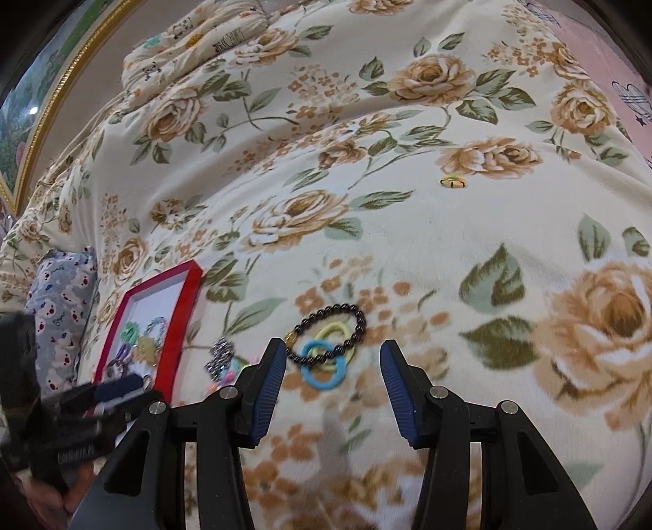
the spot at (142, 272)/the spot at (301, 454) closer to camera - The spot at (301, 454)
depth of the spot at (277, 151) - 47.5 centimeters
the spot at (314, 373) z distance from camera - 17.9 centimeters
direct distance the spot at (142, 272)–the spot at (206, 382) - 45.2 centimeters
